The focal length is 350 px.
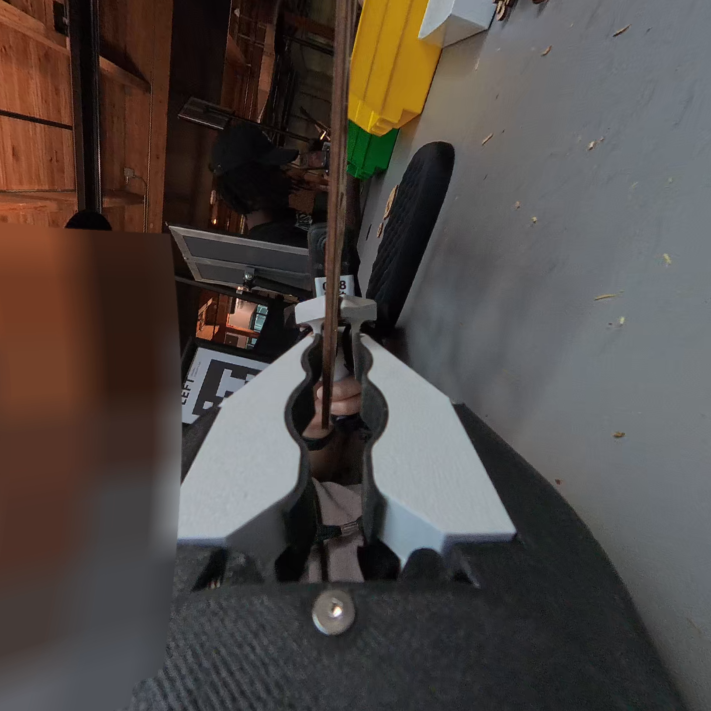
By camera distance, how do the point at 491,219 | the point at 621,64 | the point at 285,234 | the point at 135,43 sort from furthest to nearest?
the point at 135,43, the point at 285,234, the point at 491,219, the point at 621,64

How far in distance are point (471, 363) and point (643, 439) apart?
0.312ft

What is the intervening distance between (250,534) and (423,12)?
1.845 ft

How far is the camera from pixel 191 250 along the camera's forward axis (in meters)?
0.770

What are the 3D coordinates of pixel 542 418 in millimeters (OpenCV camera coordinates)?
(65, 22, 127)

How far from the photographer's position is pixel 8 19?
7.756ft

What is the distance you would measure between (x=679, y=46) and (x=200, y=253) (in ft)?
2.674

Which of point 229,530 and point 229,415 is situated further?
point 229,415

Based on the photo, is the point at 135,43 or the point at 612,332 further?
the point at 135,43

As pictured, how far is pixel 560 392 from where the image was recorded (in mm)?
122

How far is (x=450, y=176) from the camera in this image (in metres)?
0.290

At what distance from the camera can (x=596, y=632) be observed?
52mm

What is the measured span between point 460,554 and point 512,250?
150 mm

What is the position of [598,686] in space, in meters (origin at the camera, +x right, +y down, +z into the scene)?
(0.030, 0.041, 0.043)

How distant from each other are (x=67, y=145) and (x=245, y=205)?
3.746 m

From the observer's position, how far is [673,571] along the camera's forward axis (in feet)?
0.255

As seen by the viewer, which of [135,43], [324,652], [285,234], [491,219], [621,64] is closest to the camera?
[324,652]

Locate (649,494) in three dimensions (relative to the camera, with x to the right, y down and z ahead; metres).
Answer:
(0.070, 0.033, 0.086)

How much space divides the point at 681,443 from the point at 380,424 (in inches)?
2.73

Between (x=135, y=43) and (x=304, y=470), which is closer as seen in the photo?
(x=304, y=470)

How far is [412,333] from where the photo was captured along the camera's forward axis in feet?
0.954

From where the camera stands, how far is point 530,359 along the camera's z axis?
14.0 centimetres

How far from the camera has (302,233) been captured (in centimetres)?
116.9
